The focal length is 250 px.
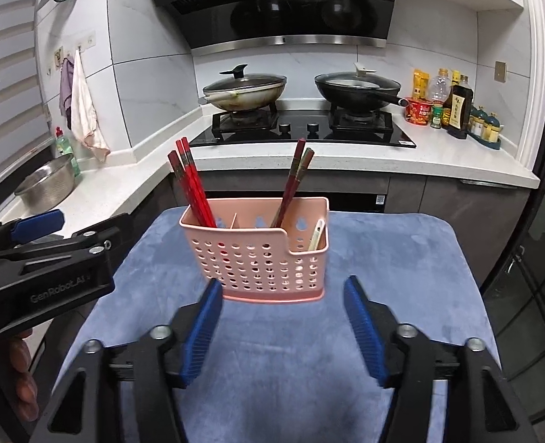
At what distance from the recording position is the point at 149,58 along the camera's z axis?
707mm

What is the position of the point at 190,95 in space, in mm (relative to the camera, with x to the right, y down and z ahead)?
(-405, -610, 1058)

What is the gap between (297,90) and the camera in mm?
1060

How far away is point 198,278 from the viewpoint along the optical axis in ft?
1.362

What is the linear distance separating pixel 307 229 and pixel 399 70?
3.436 feet

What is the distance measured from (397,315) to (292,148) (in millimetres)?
527

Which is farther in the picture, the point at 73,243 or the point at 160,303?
the point at 160,303

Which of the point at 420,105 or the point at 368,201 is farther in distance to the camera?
the point at 420,105

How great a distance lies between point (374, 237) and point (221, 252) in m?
0.296

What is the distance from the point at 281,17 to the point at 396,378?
3.661 feet

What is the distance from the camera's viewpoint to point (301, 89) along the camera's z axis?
105.2 centimetres

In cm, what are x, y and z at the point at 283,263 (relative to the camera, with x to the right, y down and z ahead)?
(1.4, 5.3, 31.4)

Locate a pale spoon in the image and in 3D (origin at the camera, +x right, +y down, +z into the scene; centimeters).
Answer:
(316, 234), at (6.0, 1.8, 34.2)

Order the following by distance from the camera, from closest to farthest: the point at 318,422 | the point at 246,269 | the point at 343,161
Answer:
the point at 318,422
the point at 246,269
the point at 343,161

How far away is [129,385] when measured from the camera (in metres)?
0.257

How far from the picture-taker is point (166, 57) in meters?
0.809

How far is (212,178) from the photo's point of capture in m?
0.747

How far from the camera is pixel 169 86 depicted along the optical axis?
88.2 centimetres
